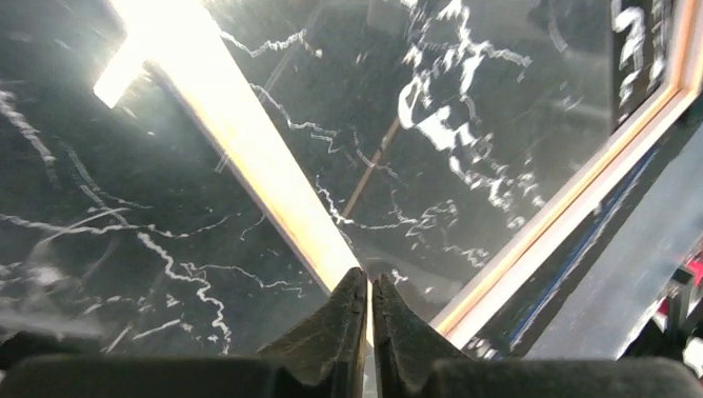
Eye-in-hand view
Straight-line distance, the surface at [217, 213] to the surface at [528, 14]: 6.9 in.
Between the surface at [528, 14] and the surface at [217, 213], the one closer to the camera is the surface at [217, 213].
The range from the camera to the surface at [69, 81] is 4.9 in.
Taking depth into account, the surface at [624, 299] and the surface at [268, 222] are 23.4 in apart.
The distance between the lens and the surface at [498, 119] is 9.7 in.
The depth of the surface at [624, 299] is 23.5 in.
